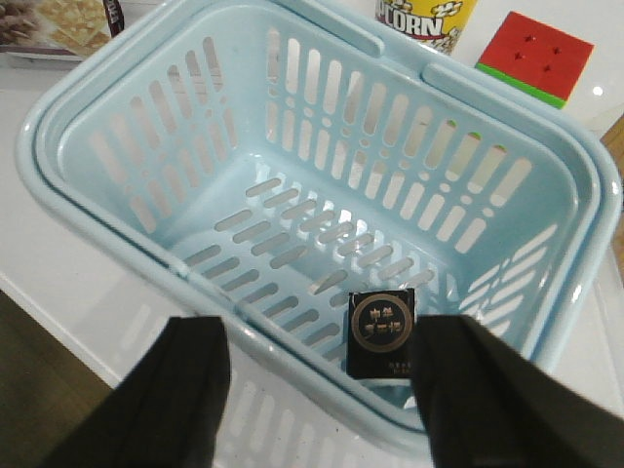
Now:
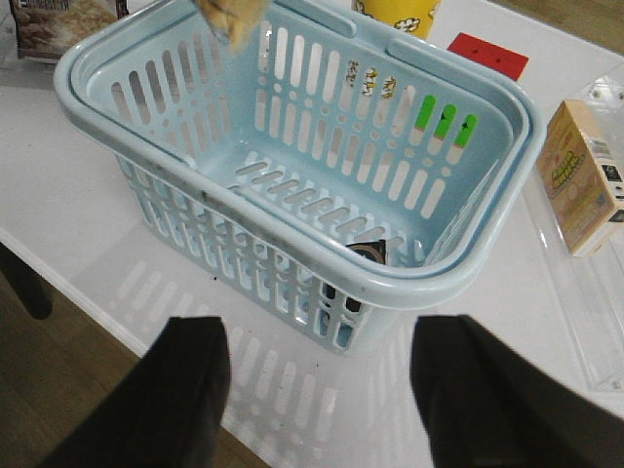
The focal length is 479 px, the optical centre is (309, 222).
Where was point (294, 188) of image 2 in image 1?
[312, 211]
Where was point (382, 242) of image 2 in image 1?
[411, 291]
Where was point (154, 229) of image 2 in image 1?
hidden
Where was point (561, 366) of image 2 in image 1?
hidden
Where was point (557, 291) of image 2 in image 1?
[608, 332]
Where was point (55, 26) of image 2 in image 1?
[34, 18]
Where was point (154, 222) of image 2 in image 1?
hidden
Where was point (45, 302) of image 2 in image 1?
hidden
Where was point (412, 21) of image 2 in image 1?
[453, 5]
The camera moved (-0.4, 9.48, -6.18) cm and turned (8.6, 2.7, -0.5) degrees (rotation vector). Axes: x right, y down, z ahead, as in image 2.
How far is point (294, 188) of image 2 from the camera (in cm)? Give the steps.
In image 1: (312, 211)
Lens distortion: small
Without the rotation = (312, 211) rotated by (-8.6, -2.7, 0.5) degrees = (289, 283)
Shift in y = 283 - 188 = 95 px
Pixels from centre = 283 - 222 = 61 px
Depth = (focal length · move down - pixels from centre · move ahead) / shift = (479 · 9.48 - 61 · (-6.18)) / 95 = (4540.92 - (-376.98)) / 95 = 4917.9 / 95 = 51.8 cm
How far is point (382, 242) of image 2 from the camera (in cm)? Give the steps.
In image 1: (411, 291)
Lens distortion: small
Without the rotation = (411, 291) rotated by (-8.6, -2.7, 0.5) degrees = (390, 366)
Shift in y = 366 - 242 = 124 px
Pixels from centre = 366 - 222 = 144 px
Depth = (focal length · move down - pixels from centre · move ahead) / shift = (479 · 9.48 - 144 · (-6.18)) / 124 = (4540.92 - (-889.92)) / 124 = 5430.84 / 124 = 43.8 cm
